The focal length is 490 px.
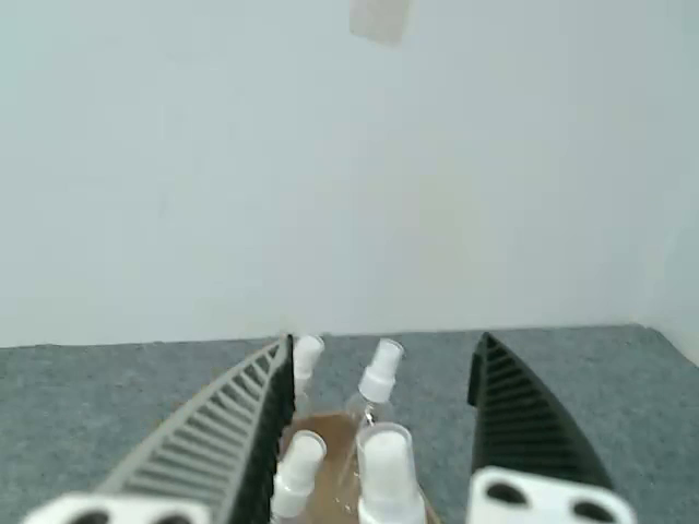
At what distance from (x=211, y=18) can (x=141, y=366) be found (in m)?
0.326

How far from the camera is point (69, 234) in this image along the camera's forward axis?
0.492m

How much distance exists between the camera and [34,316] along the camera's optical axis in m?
0.522

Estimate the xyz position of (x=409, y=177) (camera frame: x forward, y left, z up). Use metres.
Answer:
(0.563, -0.071, 0.101)

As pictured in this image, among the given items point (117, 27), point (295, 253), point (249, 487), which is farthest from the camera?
point (295, 253)

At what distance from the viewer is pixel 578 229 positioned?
2.227ft

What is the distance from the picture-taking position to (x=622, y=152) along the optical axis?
24.86 inches

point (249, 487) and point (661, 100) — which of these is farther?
point (661, 100)

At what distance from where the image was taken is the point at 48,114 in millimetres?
431

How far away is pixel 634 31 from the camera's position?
0.545 meters

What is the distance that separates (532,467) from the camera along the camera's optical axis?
0.260 feet

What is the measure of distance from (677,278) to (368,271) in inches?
17.65

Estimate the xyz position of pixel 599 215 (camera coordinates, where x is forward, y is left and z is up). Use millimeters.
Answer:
(676, -344, 68)

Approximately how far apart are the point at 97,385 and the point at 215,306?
159 millimetres

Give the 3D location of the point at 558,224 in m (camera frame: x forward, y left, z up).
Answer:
(0.665, -0.285, 0.055)

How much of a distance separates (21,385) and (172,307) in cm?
16.5

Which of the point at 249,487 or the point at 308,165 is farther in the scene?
the point at 308,165

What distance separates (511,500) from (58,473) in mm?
398

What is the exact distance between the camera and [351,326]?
25.68 inches

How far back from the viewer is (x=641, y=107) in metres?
0.603

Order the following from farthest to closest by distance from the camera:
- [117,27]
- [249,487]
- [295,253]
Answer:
[295,253], [117,27], [249,487]

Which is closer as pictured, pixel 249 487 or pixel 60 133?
pixel 249 487

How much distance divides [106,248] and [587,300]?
0.667 metres
